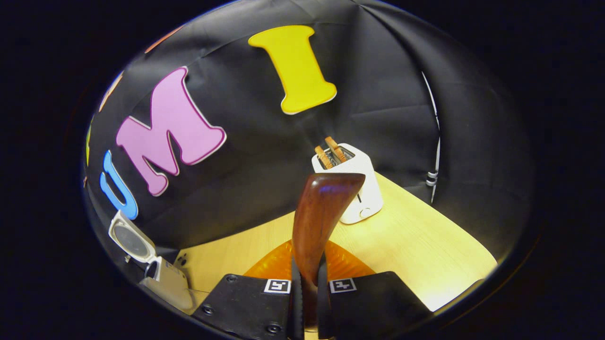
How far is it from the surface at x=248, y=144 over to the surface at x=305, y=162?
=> Around 7.4 inches
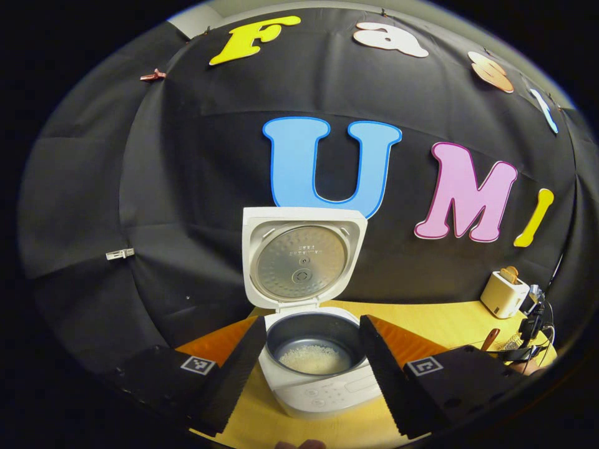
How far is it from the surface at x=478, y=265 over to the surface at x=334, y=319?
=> Around 22.1 inches
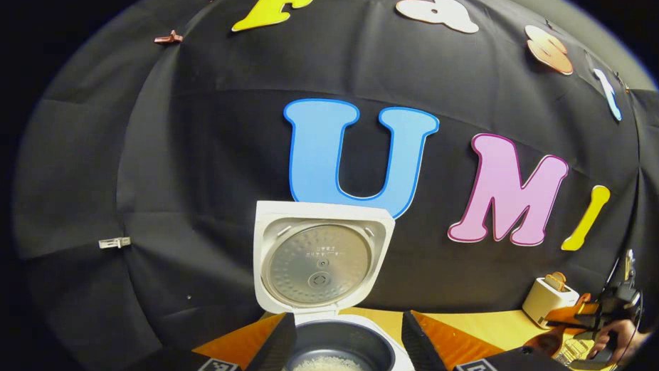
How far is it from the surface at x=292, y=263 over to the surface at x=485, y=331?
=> Around 27.5 inches
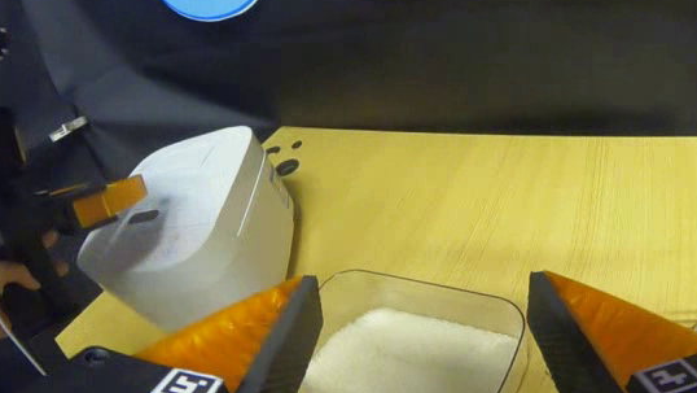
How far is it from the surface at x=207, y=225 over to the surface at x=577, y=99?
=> Around 20.9 inches
